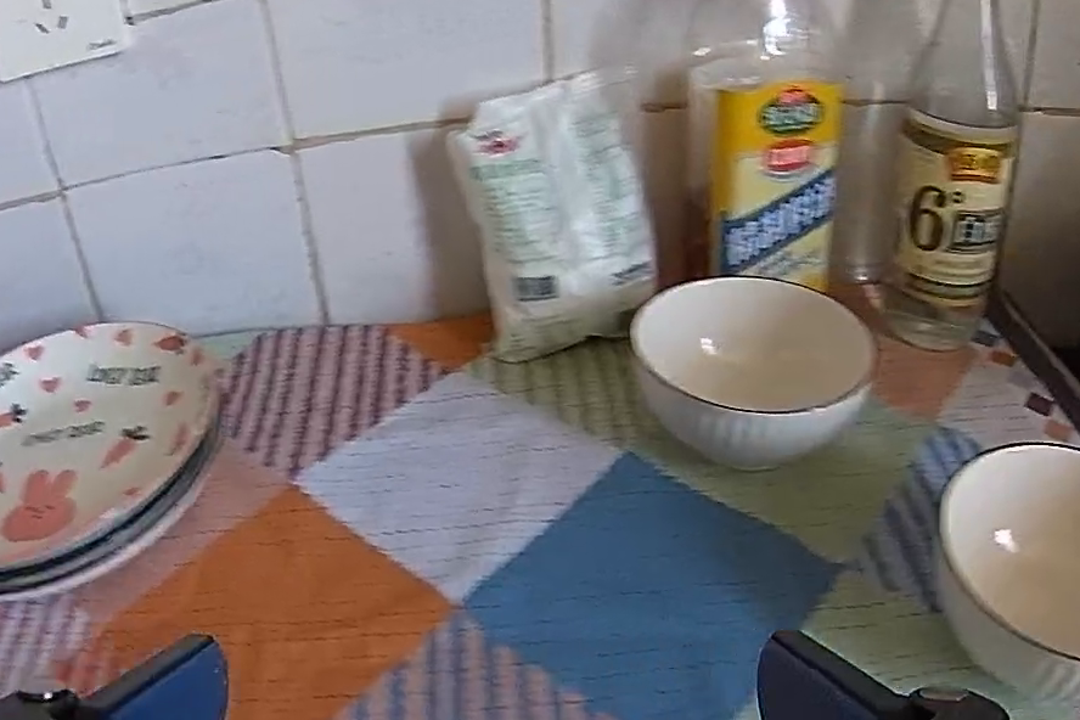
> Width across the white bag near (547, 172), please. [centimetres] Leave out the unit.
9.3
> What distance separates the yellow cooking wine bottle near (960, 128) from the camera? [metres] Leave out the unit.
0.412
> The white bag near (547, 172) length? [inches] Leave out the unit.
5.5
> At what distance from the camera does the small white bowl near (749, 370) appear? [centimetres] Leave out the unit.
45.1
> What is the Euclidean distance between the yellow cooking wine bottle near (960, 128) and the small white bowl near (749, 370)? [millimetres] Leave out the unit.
177
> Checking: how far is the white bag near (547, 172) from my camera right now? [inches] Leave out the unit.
18.5
